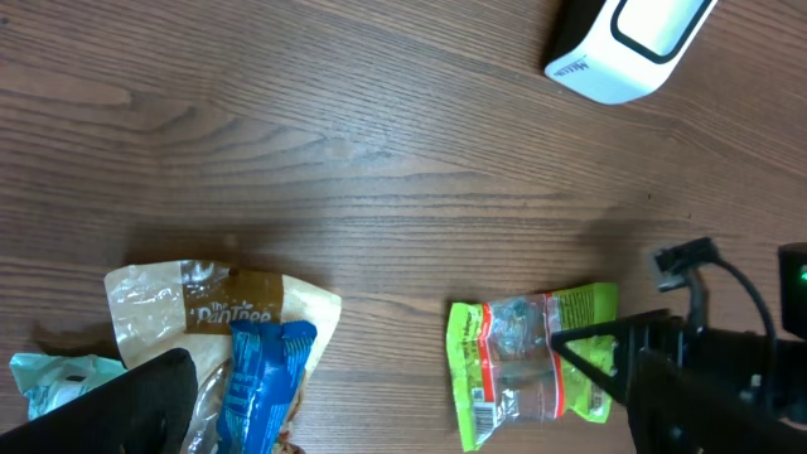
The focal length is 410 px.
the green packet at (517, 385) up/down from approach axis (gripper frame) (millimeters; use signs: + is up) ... -239
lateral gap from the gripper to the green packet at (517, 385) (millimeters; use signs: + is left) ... -109
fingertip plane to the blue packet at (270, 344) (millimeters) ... 131
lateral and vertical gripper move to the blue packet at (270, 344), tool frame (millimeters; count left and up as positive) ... (86, -110)
